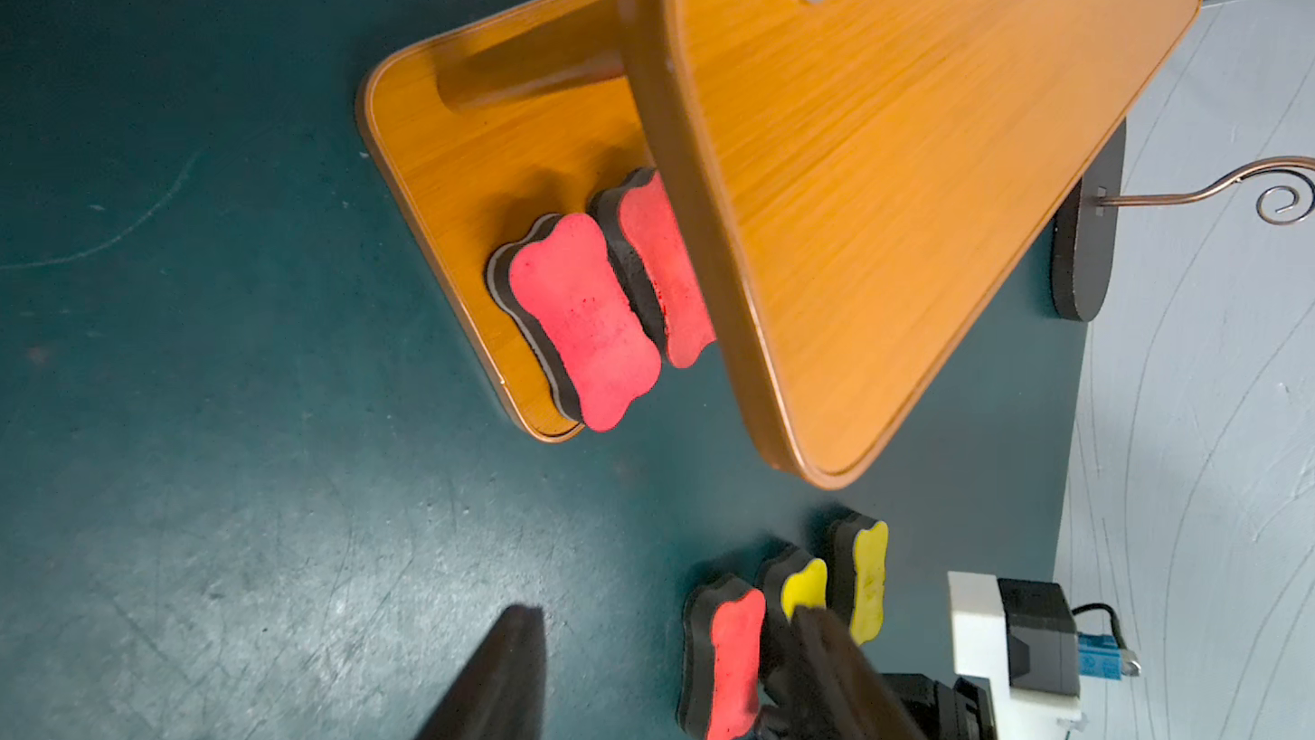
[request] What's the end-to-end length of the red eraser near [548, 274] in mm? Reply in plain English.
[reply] Looks like 67 millimeters.
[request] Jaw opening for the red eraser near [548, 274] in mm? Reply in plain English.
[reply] Close to 36 millimeters.
